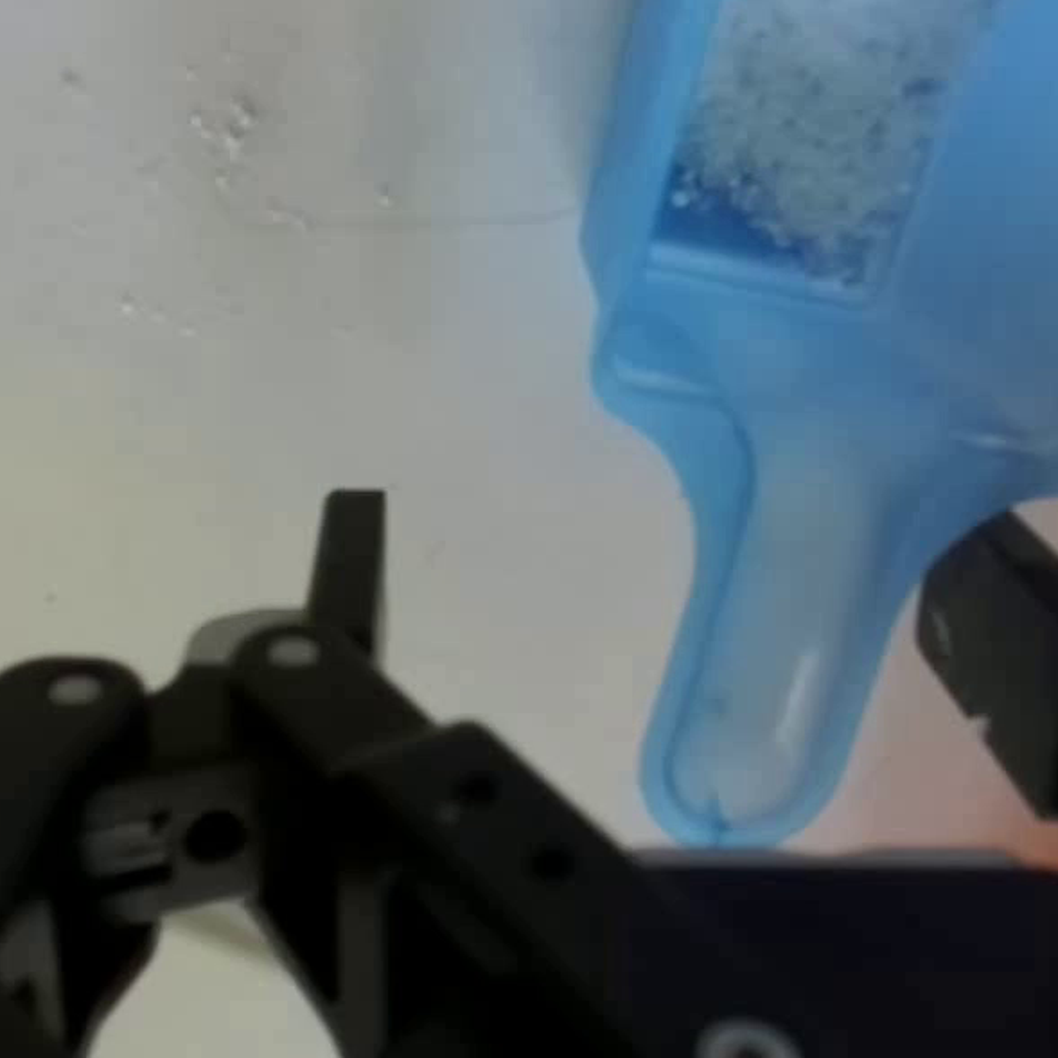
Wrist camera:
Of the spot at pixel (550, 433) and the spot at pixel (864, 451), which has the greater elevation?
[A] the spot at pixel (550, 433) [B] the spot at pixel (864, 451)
B
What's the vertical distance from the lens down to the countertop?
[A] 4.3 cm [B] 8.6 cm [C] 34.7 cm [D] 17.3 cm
D
